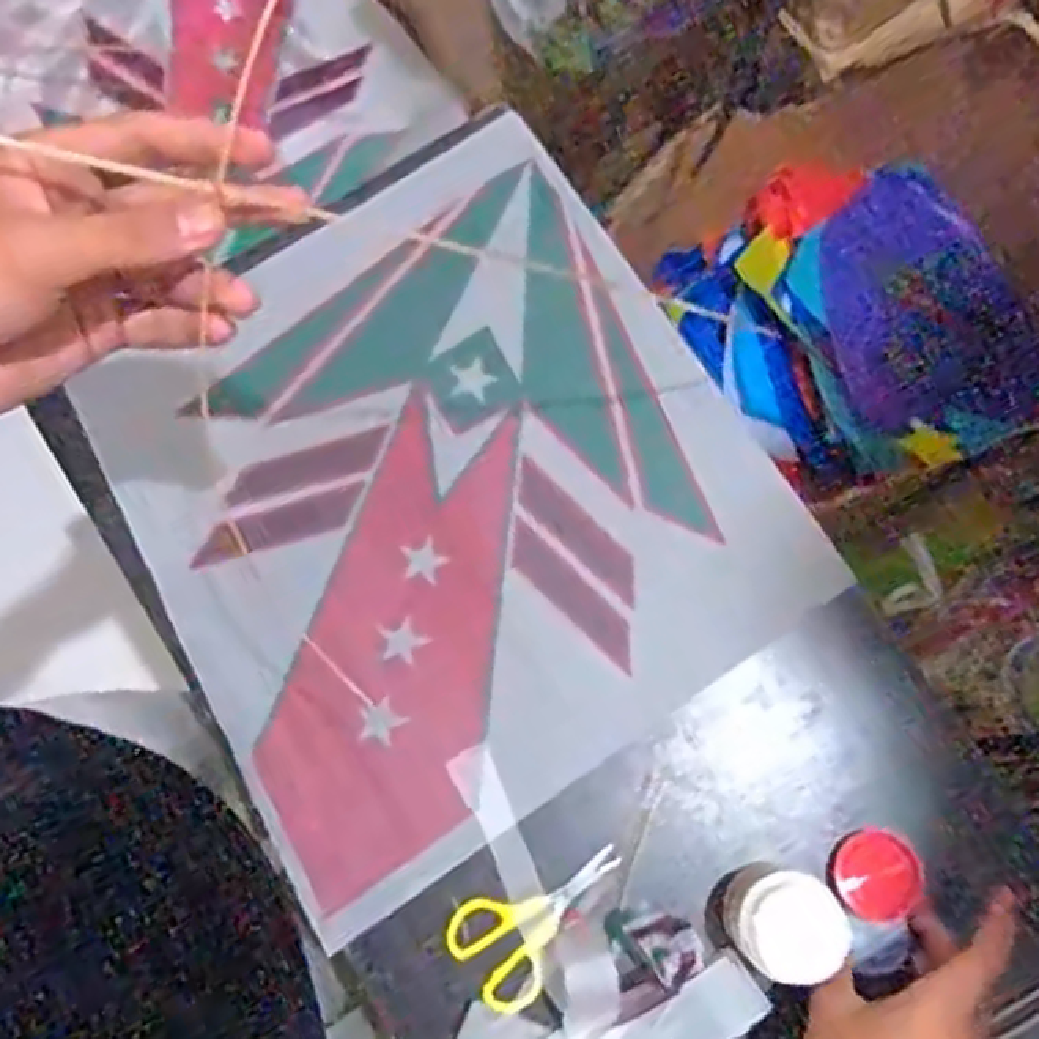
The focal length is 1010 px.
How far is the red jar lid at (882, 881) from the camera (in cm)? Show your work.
Edge pixels: (827, 875), (924, 875)
True span across the line of sight ≈ 5.9 cm
Span in pixels = 924 - 827 = 97 px
Distance from the camera = focal length × true span / span in pixels = 1010 × 5.9 / 97 = 61.4 cm
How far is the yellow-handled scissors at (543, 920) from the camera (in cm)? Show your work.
Edge pixels: (606, 844), (501, 1016)
True span across the line of sight ≈ 12.2 cm
Span in pixels = √((606 - 501)² + (1016 - 844)²) = 202 px
Distance from the camera = focal length × true span / span in pixels = 1010 × 12.2 / 202 = 61.0 cm
